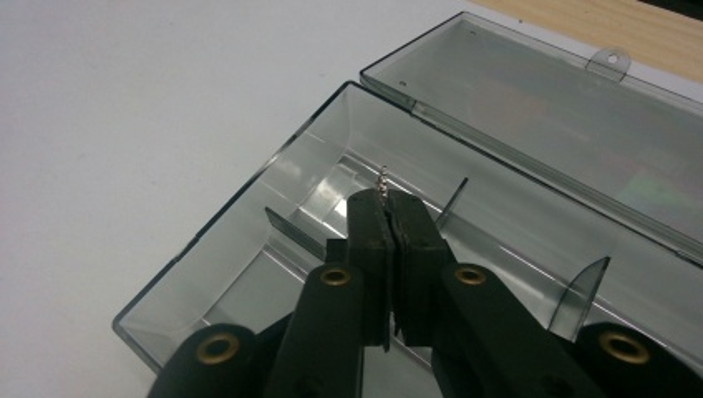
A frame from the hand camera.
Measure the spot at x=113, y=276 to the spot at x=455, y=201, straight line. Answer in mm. 154 millimetres
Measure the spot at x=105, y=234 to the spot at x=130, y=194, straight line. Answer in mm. 22 millimetres
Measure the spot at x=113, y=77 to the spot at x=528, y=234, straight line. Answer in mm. 249 millimetres
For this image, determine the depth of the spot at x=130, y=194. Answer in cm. 18.0 centimetres
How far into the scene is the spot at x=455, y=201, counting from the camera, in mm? 153 millimetres
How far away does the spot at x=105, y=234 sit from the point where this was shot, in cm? 17.0 centimetres
